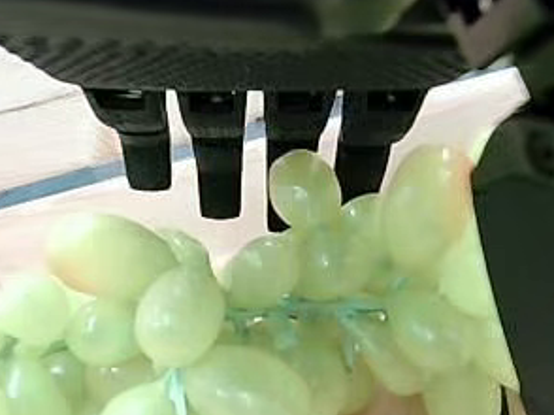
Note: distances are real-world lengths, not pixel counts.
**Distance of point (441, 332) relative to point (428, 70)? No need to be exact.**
Around 78 millimeters

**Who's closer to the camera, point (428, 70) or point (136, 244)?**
Point (428, 70)

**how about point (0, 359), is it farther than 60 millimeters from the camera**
Yes

